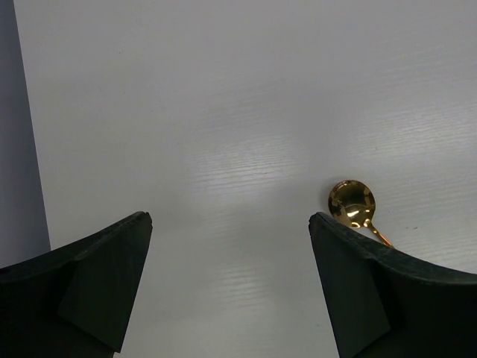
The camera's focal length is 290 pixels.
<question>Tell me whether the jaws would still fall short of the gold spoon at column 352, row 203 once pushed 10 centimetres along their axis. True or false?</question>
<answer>False</answer>
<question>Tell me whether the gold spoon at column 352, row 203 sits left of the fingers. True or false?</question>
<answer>False</answer>
